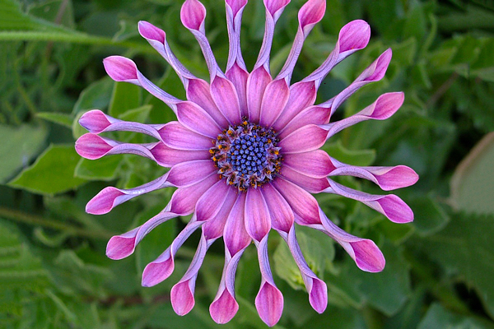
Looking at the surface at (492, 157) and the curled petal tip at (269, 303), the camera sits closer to the curled petal tip at (269, 303).
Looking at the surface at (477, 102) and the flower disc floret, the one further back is the surface at (477, 102).
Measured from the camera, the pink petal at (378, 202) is 13.3 cm away.
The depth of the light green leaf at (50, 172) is 17.1 cm.
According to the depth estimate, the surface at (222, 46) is 20.0 cm from the camera.
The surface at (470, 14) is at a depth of 20.3 cm.
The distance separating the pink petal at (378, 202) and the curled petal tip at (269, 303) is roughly 2.5 cm.
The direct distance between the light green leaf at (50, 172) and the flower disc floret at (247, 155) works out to 4.7 cm.
